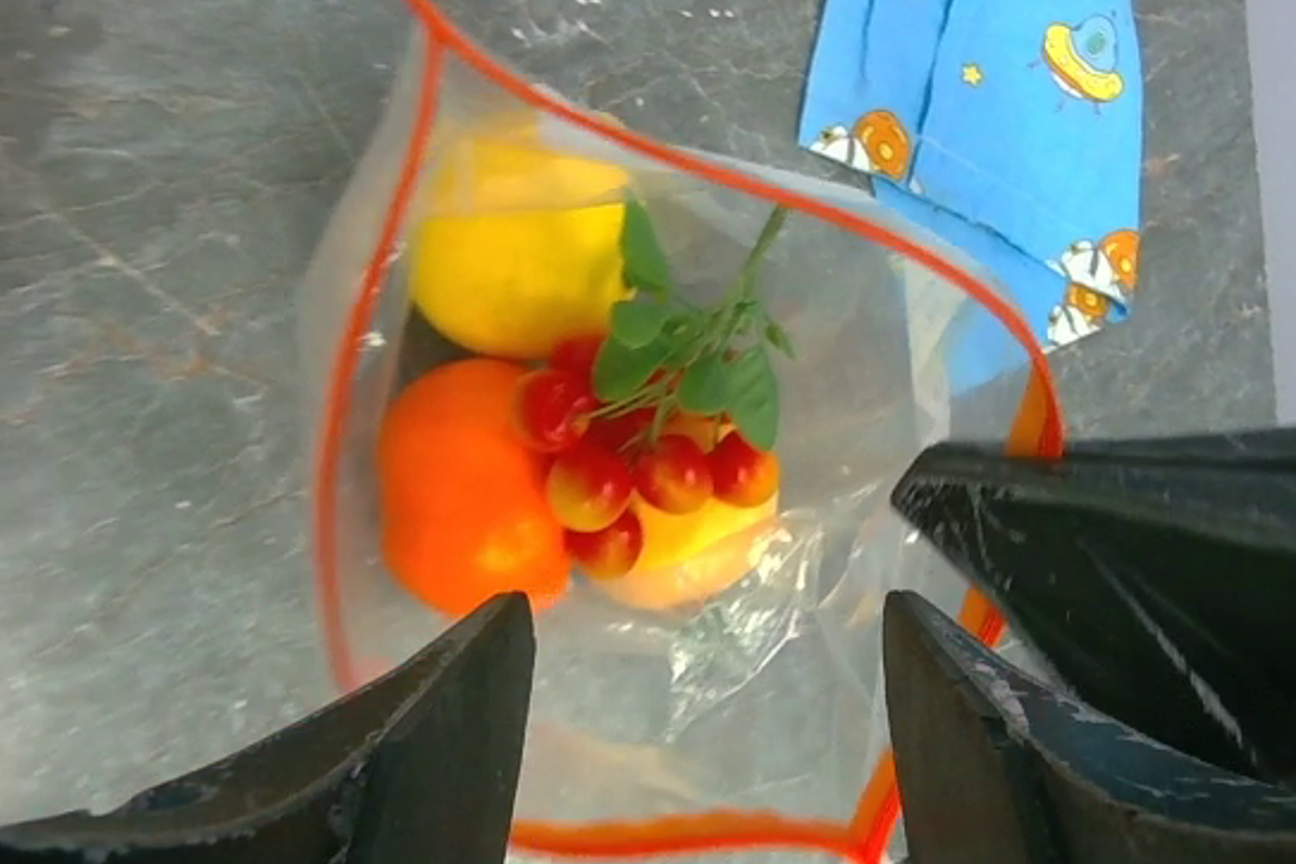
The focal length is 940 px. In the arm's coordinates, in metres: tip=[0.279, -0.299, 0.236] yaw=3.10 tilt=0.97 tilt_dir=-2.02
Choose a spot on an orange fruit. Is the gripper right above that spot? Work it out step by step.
Orange fruit: at (473, 535)
Where the gripper would land: (469, 553)
Offset right in the picture ≈ 0.002 m
Offset up in the picture ≈ 0.005 m
Picture right, in the arm's axes = (cos(yaw), sin(yaw)) = (cos(3.10), sin(3.10)) = (-0.999, 0.042)
Picture up, in the arm's axes = (-sin(yaw), cos(yaw)) = (-0.042, -0.999)
Move = offset right · picture right + offset up · picture up = 0.002 · (-0.999, 0.042) + 0.005 · (-0.042, -0.999) = (-0.002, -0.005) m
Goal = tip + move = (0.279, -0.299) + (-0.002, -0.005) = (0.277, -0.304) m
Distance to move = √((-0.002)² + (-0.005)²) = 0.005 m
Lined up (within 0.02 m)? 0.005 < 0.02, so yes
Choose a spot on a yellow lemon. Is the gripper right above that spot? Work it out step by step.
Yellow lemon: at (700, 547)
Where the gripper would land: (469, 553)
Offset right in the picture ≈ 0.076 m
Offset up in the picture ≈ -0.002 m
Picture right, in the arm's axes = (cos(yaw), sin(yaw)) = (cos(3.10), sin(3.10)) = (-0.999, 0.042)
Picture up, in the arm's axes = (-sin(yaw), cos(yaw)) = (-0.042, -0.999)
Move = offset right · picture right + offset up · picture up = 0.076 · (-0.999, 0.042) + (-0.002) · (-0.042, -0.999) = (-0.076, 0.005) m
Goal = tip + move = (0.279, -0.299) + (-0.076, 0.005) = (0.203, -0.294) m
Distance to move = √((-0.076)² + 0.005²) = 0.076 m
Lined up (within 0.02 m)? 0.076 ≥ 0.02, so no
